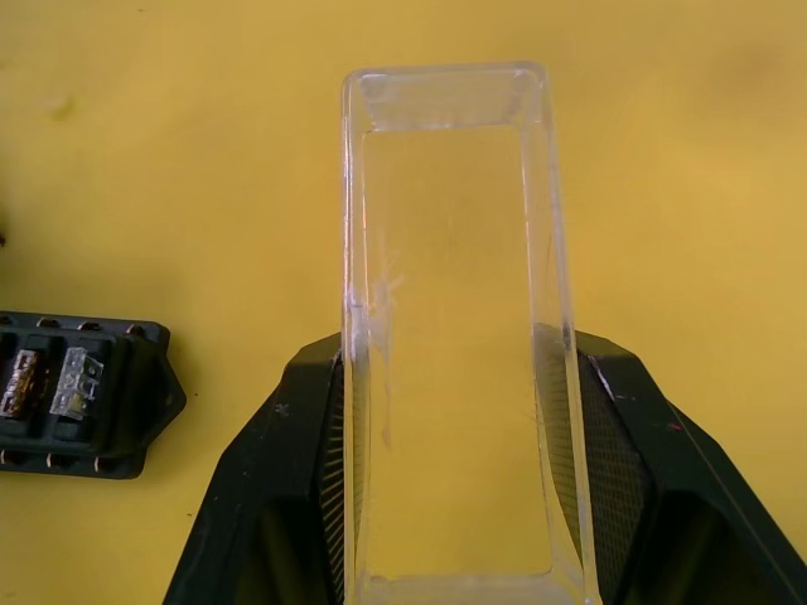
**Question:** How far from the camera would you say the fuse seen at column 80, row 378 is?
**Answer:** 14 centimetres

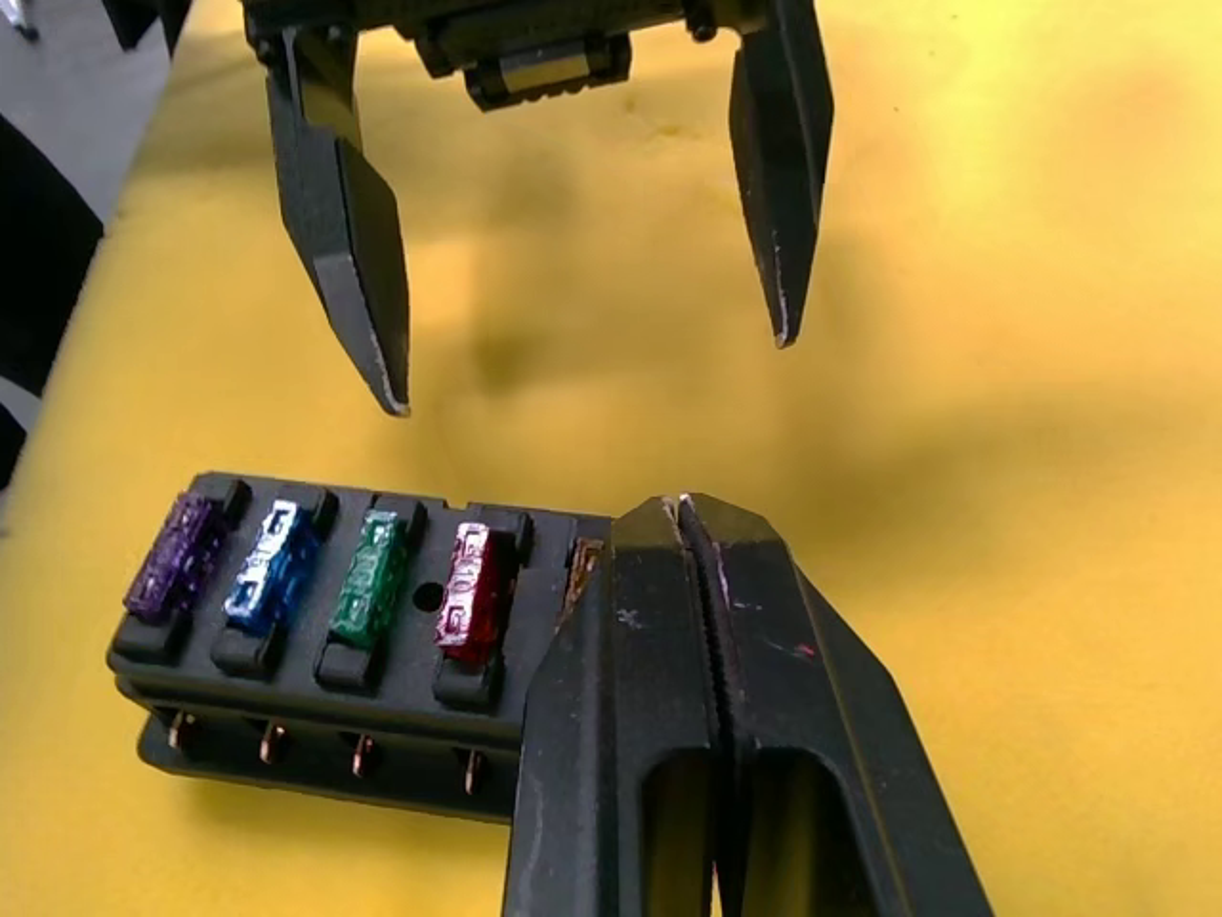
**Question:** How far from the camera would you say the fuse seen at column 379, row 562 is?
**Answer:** 12 centimetres

